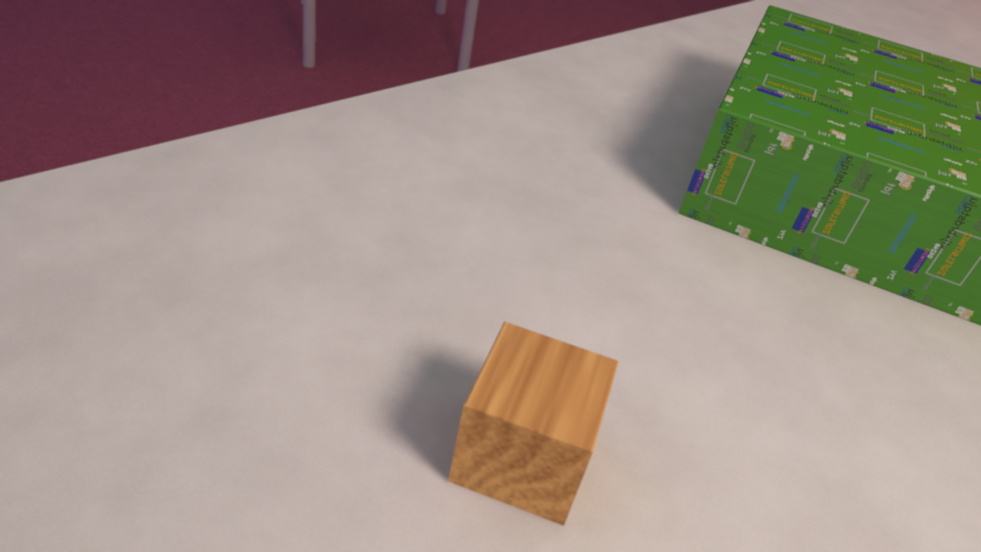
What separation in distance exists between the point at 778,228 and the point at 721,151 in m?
0.047

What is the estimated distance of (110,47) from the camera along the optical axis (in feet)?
5.817

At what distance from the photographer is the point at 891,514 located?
0.863ft

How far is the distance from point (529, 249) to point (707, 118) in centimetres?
19.3

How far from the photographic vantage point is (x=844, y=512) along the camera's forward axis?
0.854ft

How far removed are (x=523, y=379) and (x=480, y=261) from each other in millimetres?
110

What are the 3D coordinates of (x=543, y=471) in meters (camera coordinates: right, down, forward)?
(0.016, 0.058, 0.227)

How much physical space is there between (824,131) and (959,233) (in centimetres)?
7.2

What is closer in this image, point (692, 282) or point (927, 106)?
point (692, 282)

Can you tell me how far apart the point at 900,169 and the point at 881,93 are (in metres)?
0.079

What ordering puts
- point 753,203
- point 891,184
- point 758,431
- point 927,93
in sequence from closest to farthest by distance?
point 758,431
point 891,184
point 753,203
point 927,93

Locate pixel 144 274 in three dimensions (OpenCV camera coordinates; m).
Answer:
(-0.133, -0.001, 0.295)

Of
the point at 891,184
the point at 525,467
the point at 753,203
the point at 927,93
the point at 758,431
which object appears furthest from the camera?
the point at 927,93

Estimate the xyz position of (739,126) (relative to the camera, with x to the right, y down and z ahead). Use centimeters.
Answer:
(11.3, -6.8, 34.8)

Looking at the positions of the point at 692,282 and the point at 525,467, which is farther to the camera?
the point at 692,282

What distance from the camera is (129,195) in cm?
33.0

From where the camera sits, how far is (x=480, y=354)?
290 millimetres

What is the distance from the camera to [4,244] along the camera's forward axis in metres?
0.295

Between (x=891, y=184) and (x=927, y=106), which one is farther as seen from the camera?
(x=927, y=106)

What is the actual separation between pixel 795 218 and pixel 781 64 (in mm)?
91

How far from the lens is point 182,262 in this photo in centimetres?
30.3

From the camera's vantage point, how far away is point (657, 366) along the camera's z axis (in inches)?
11.81

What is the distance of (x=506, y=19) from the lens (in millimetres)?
2264
